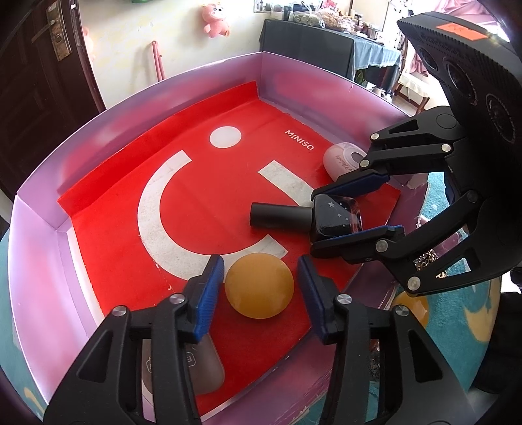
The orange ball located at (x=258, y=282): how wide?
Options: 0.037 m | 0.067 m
0.037 m
